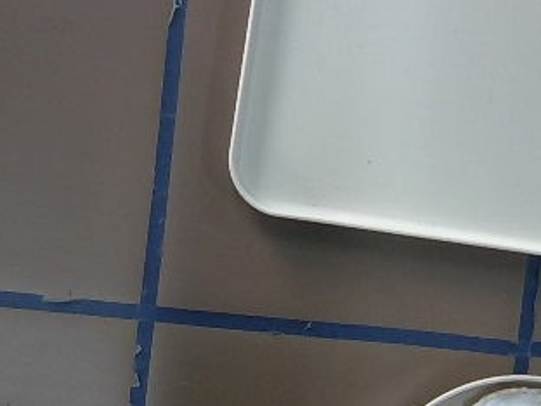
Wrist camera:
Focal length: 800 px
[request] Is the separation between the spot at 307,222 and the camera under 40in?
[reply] Yes
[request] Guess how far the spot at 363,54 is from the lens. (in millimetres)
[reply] 508
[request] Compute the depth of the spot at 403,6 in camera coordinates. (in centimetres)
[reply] 51.3
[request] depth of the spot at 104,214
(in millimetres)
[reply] 485
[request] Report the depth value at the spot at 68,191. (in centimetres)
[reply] 48.2
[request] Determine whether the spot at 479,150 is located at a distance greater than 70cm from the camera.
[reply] No
